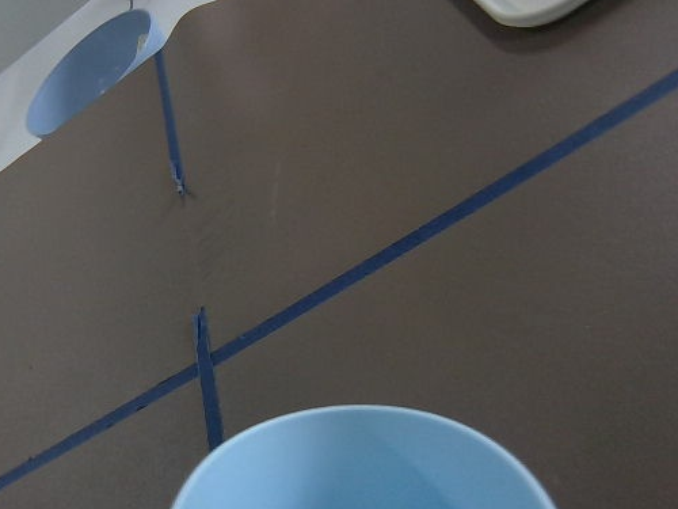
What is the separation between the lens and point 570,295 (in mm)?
264

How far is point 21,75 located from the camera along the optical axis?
46.23 inches

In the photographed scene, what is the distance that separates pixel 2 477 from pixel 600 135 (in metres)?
0.393

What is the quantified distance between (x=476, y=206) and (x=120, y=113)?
1.326 feet

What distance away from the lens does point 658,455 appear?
216mm

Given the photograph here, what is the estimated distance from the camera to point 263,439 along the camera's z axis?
167 mm

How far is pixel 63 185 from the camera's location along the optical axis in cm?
57.0

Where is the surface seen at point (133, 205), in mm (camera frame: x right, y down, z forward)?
(-160, -38, 485)

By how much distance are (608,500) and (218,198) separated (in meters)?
0.303

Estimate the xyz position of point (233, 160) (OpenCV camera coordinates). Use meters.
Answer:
(-0.075, -0.067, 0.448)

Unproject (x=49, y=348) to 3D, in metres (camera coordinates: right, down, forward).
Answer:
(-0.204, 0.066, 0.435)

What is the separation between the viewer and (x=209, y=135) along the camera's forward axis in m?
0.485

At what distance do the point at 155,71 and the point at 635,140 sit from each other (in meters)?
0.457

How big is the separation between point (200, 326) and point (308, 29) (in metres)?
0.260

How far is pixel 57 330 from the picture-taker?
1.451 feet

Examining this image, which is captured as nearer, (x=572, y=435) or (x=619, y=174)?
(x=572, y=435)

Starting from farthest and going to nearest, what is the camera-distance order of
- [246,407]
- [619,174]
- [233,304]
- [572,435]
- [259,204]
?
[259,204], [233,304], [246,407], [619,174], [572,435]

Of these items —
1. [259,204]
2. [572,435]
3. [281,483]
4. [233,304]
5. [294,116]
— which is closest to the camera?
[281,483]

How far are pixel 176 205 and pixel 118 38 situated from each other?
0.425 m

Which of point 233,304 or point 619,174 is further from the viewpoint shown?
point 233,304

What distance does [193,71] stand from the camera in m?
0.560

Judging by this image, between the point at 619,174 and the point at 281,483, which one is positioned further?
the point at 619,174

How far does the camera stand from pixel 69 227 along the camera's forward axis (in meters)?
0.519
